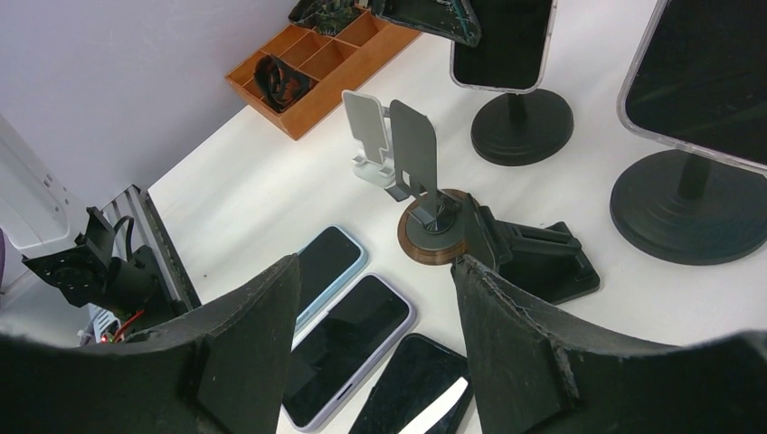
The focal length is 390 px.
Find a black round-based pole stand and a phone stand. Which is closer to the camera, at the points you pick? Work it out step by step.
Black round-based pole stand: pixel (523, 124), depth ≈ 43.7 cm
Phone stand: pixel (536, 257), depth ≈ 32.0 cm
Depths: 32.0 < 43.7
Closer to the camera: phone stand
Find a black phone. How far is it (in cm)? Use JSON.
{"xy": [502, 65], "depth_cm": 30.7}
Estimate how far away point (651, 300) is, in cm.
30.1
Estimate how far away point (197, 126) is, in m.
0.77
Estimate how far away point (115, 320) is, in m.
0.53
